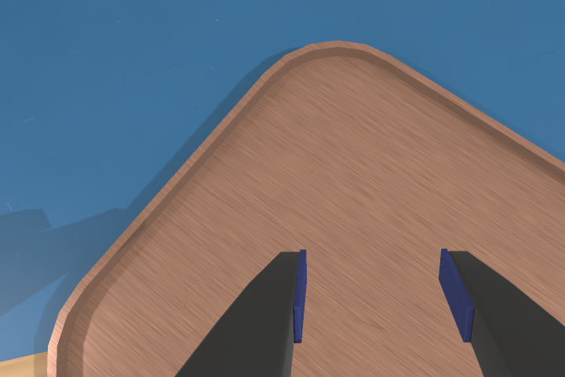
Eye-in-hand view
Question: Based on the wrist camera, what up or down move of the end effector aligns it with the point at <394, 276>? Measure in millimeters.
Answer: 64 millimeters down

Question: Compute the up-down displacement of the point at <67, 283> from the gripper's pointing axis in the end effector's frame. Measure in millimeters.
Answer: 70 millimeters down

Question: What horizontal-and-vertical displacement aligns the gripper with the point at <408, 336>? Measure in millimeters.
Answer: 26 millimeters to the right, then 86 millimeters down

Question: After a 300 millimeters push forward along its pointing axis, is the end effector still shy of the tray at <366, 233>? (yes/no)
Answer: no

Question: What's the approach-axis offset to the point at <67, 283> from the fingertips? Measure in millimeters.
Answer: 102 millimeters

